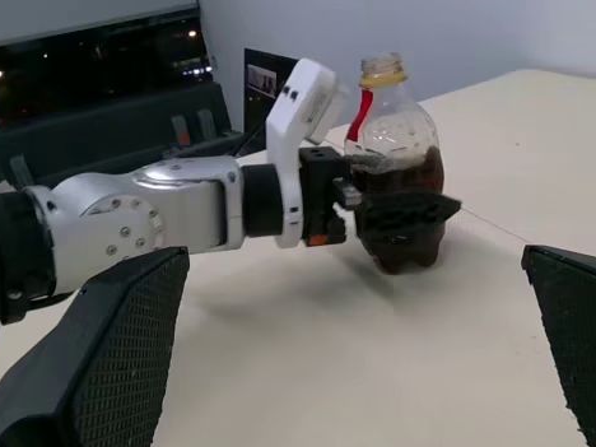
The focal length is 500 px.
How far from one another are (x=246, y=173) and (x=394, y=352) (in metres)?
0.141

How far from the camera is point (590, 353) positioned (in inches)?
3.11

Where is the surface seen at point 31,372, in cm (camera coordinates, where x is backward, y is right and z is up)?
(-6.1, -3.2, -1.8)

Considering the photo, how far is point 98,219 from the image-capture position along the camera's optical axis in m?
0.257

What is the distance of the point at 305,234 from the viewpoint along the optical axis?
0.328m

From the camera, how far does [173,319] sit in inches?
3.74

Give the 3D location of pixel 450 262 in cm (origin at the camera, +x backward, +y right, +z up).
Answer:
(-37.2, 11.4, -3.0)

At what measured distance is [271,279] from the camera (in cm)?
39.3

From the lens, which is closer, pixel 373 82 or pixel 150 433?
pixel 150 433

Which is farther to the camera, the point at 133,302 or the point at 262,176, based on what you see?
the point at 262,176

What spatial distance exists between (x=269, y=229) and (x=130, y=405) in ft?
0.809

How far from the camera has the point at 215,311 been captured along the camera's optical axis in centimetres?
36.8

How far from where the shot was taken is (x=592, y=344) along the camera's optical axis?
7.8 cm

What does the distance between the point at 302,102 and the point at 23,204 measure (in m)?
0.160

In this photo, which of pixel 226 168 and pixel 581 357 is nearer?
pixel 581 357

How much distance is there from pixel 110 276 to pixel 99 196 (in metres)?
0.193

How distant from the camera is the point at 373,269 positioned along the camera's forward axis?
1.256 ft

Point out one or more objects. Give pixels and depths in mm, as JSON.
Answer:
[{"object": "dark drink", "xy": [404, 178], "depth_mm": 338}, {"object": "bottle", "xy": [395, 125], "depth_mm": 336}]
